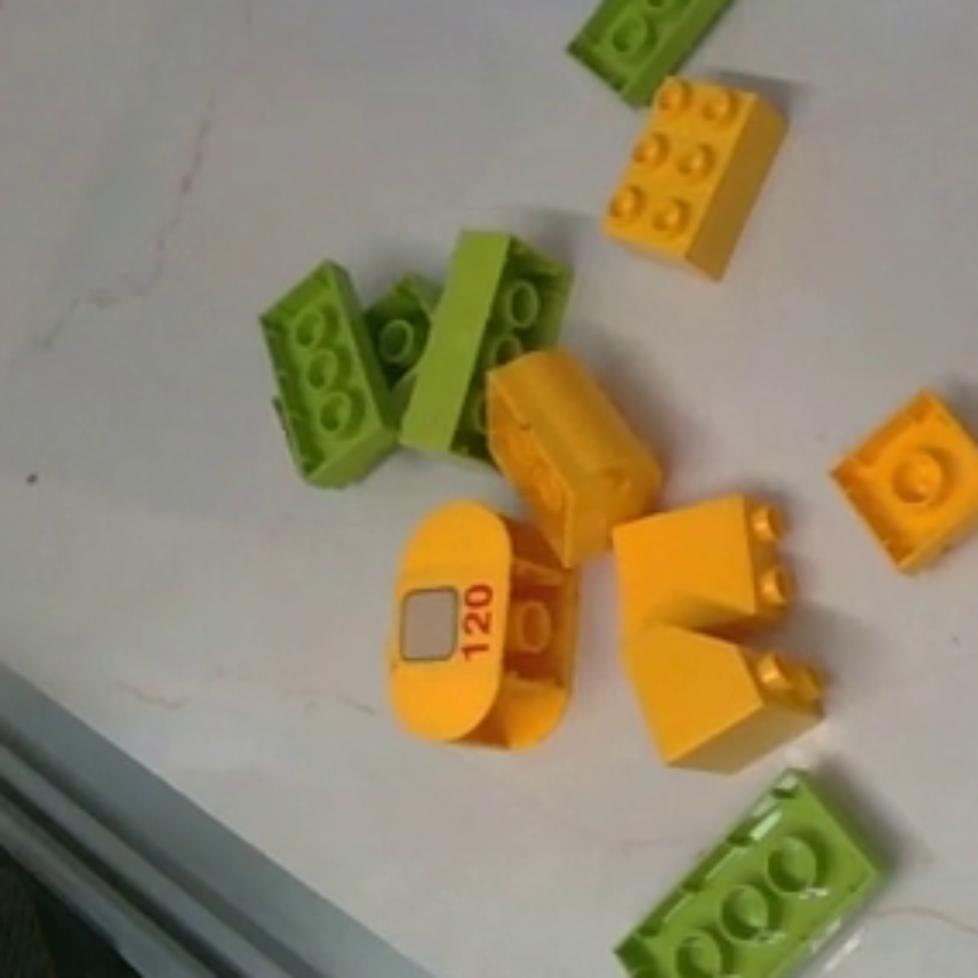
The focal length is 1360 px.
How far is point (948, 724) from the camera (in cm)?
30.5
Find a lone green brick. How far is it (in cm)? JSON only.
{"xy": [752, 914], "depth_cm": 31.2}
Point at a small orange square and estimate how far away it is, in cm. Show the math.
Pixel: (921, 476)
Edges: (879, 428), (966, 539)
Size in the image = sqrt((966 - 879)^2 + (539 - 428)^2) = 141 px
Real size: about 3.4 cm
Distance = focal length * real size / size in the image = 1360 * 3.4 / 141 = 32.8 cm
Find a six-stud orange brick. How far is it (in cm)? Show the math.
Pixel: (697, 173)
Edges: (658, 256), (733, 86)
Size in the image = sqrt((733 - 658)^2 + (256 - 86)^2) = 186 px
Real size: about 4.8 cm
Distance = focal length * real size / size in the image = 1360 * 4.8 / 186 = 35.1 cm
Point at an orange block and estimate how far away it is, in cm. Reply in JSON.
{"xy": [569, 452], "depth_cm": 34.4}
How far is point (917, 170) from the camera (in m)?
0.345
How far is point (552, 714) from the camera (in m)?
0.360
